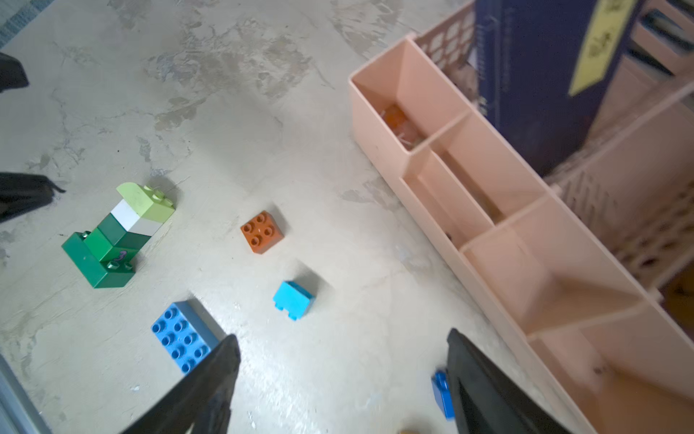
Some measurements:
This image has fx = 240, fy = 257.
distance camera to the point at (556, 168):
0.260 m
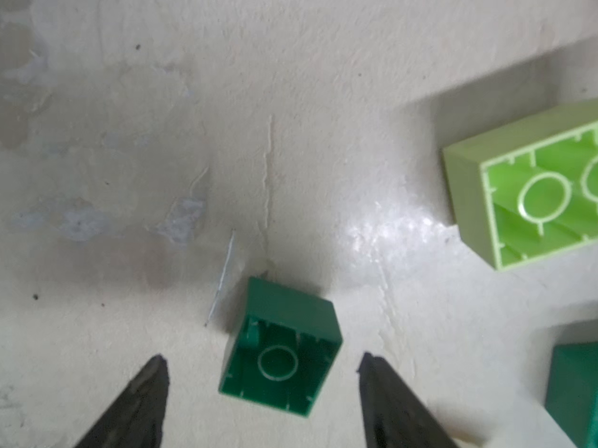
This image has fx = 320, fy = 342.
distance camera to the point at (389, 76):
0.091 m
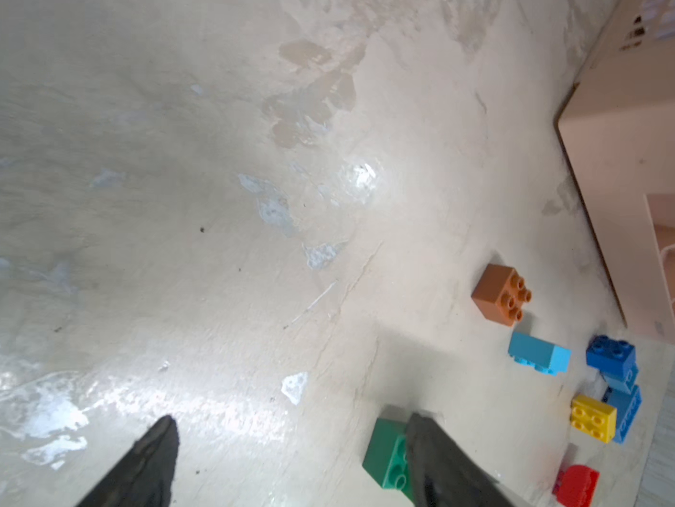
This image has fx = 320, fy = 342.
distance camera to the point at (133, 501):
0.065 m
